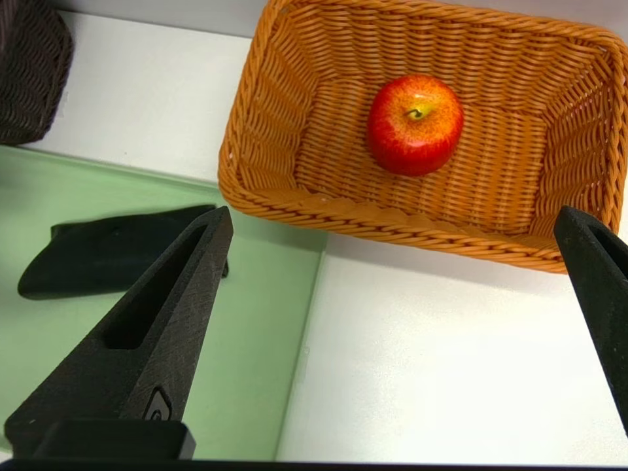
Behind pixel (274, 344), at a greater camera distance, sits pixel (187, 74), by 7.4 cm.
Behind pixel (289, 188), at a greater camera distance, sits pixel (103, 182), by 6.3 cm.
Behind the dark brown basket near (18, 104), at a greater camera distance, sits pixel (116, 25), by 6.5 cm.
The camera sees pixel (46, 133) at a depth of 46.7 cm.
